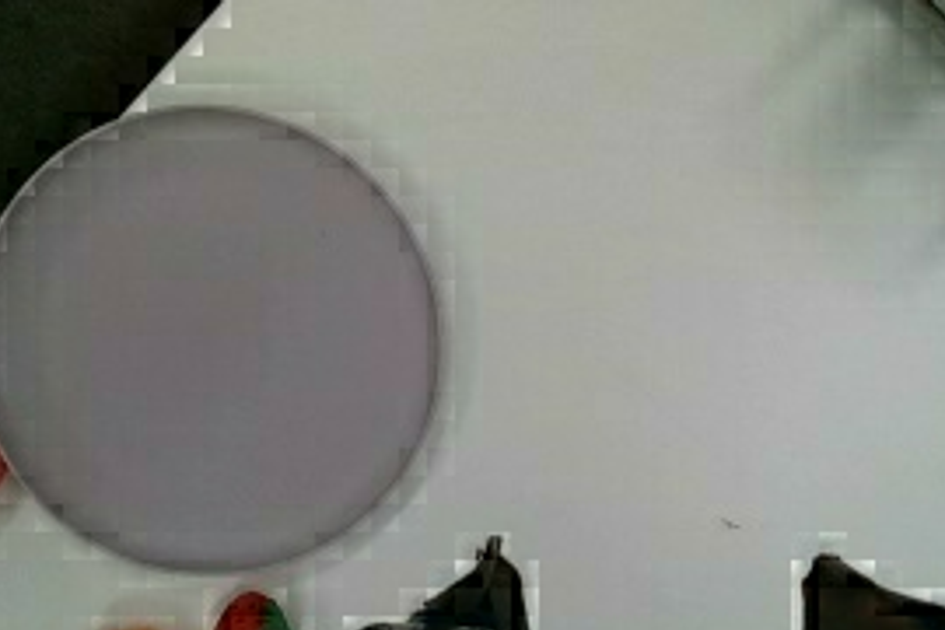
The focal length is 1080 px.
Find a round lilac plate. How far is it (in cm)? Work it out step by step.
Location: (204, 330)
Edges: (206, 106), (206, 568)
Size in the image = 568 − 106 = 462 px
Physical size ≈ 22.8 cm
Depth = focal length × physical size ÷ size in the image = 1080 × 22.8 ÷ 462 = 53.3 cm
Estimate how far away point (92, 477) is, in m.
0.53
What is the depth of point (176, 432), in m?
0.54
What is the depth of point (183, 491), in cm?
53.7
